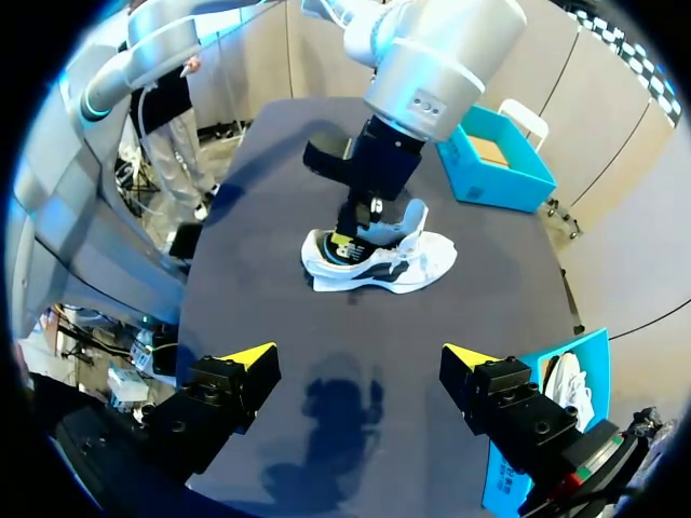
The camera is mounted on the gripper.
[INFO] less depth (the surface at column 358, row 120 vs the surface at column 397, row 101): The surface at column 397, row 101.
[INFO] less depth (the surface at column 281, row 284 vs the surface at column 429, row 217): The surface at column 281, row 284.
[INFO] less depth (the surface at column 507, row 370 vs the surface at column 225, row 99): The surface at column 507, row 370.
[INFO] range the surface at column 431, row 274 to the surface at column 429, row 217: 7 in.
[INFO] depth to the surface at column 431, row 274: 16 in.
